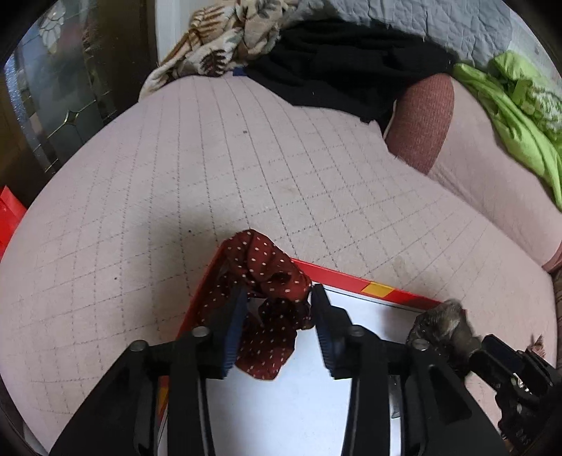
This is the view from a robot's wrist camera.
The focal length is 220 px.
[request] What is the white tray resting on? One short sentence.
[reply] It is resting on a pale pink, quilted cover that looks like a bedspread.
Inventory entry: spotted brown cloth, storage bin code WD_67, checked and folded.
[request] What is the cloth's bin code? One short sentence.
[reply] The cloth's bin code is WD_67.
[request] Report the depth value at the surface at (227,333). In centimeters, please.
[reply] 7.8 cm, roughly.
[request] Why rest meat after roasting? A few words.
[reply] To keep its juices in
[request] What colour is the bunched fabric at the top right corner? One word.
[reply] Green
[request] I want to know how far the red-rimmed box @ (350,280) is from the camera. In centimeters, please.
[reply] Roughly 16.4 cm from the viewpoint.
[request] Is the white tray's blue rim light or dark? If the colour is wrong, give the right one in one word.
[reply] Red
